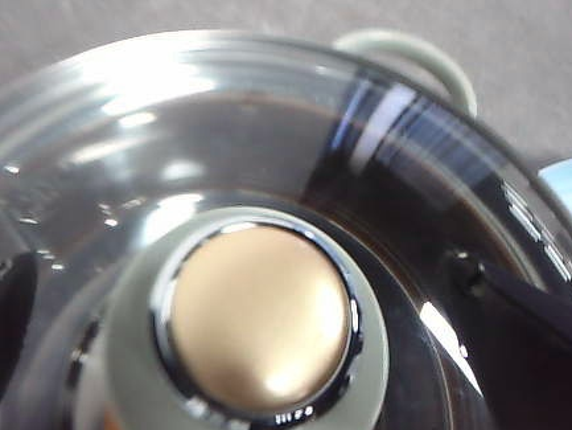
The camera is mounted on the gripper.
**Question:** Consider two statements: the lid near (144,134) is to the right of the round knob, and the lid is to the left of the round knob. Which statement holds, the first claim or the second claim?
**Answer:** The second claim

**Question:** Hooking the lid and towing it rightward across the picture would take it which way, away from the centre or toward the centre?
**Answer:** Toward the centre

**Question:** For the lid and the round knob to be equally far from the camera by moving only the lid, should the lid go away from the camera or toward the camera?
**Answer:** Toward the camera

**Question:** If the screen darkens row by row starting at the bottom, which of the lid or the round knob goes dark first?
**Answer:** The round knob

**Question:** Suppose a depth-based mist overlay is applied to the picture. Which of the round knob or the lid would be hidden more by the mist?
**Answer:** The lid

